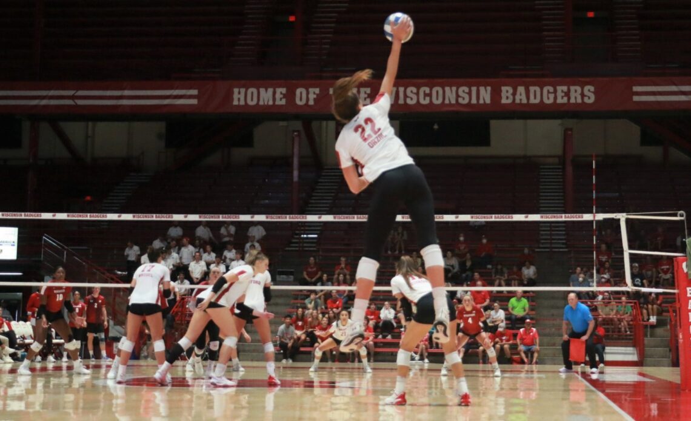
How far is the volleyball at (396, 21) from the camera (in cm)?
606.2
